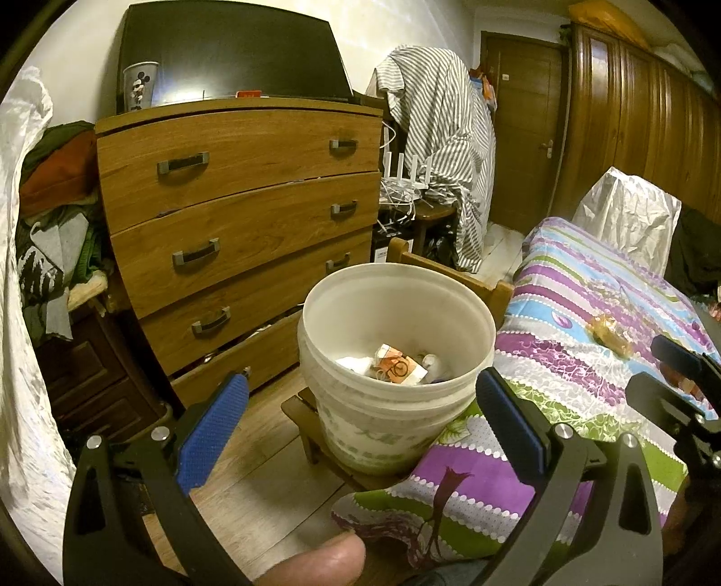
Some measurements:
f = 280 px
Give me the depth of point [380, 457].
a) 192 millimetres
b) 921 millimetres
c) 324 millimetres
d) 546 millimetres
c) 324 millimetres
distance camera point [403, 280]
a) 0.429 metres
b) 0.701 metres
a) 0.429 metres
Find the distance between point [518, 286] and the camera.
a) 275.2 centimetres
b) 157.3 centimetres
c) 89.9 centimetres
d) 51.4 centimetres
d) 51.4 centimetres
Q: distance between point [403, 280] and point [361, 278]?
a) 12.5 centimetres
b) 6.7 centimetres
b) 6.7 centimetres
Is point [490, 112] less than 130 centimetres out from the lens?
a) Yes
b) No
b) No
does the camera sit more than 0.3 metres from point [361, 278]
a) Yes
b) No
a) Yes
